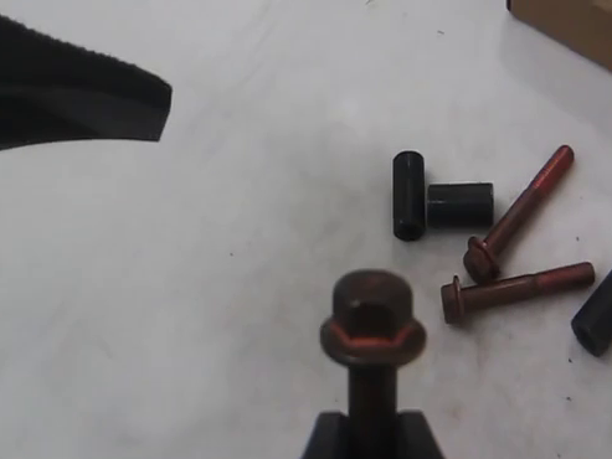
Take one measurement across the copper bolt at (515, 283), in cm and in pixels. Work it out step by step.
Actual size ≈ 6.3 cm
Opposite edges: (443, 303), (589, 263)
Size in pixels = √((589 - 443)² + (303 - 263)²) = 151 px
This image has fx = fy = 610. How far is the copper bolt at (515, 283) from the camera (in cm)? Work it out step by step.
Depth = focal length × actual size / size in pixels = 610 × 6.3 / 151 = 25.5 cm
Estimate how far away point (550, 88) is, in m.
0.297
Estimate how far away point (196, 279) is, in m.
0.292
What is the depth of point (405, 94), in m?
0.308
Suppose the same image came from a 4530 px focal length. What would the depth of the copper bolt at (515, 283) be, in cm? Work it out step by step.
Depth = focal length × actual size / size in pixels = 4530 × 6.3 / 151 = 189.0 cm
